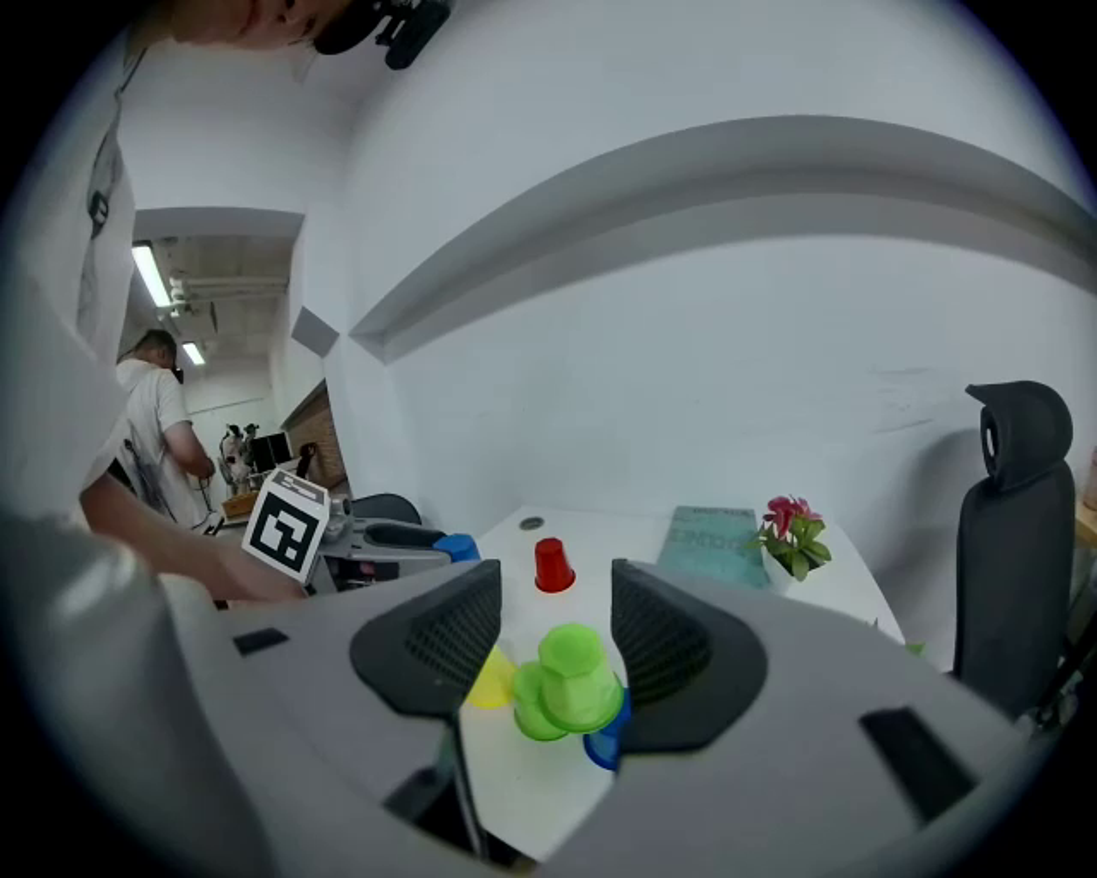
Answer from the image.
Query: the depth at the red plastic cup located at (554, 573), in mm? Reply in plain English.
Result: 407 millimetres from the camera.
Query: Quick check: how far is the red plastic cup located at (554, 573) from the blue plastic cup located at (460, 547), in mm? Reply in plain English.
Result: Around 213 millimetres, point to point.
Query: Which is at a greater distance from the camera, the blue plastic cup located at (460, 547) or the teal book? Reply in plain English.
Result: My answer is the teal book.
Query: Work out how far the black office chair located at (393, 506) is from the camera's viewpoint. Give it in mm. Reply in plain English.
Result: Its depth is about 959 millimetres.
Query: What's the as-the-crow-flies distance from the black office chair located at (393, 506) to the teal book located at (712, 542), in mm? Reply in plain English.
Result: They're about 1111 millimetres apart.
